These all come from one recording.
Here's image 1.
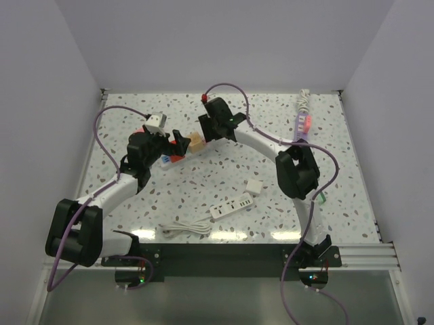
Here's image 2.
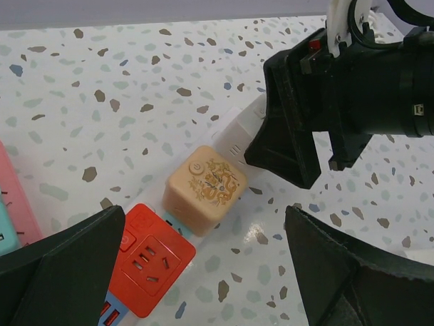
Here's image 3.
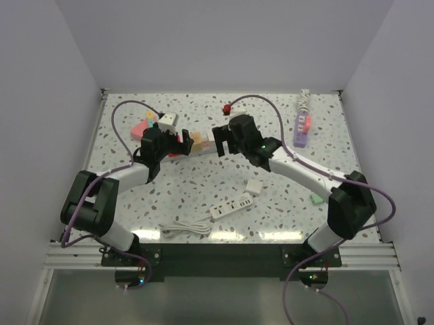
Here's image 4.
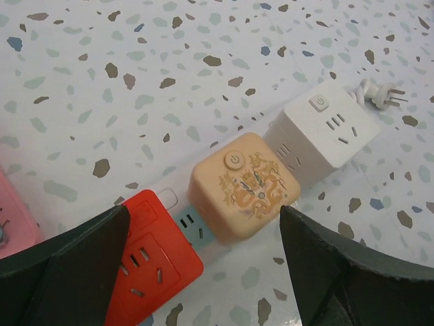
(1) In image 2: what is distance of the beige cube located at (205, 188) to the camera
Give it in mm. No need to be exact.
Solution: 234 millimetres
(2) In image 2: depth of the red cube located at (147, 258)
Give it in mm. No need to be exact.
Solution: 194 millimetres
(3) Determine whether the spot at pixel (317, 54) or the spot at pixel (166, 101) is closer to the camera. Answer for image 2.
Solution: The spot at pixel (317, 54)
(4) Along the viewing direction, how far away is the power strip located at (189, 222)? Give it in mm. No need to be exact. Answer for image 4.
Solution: 219 millimetres
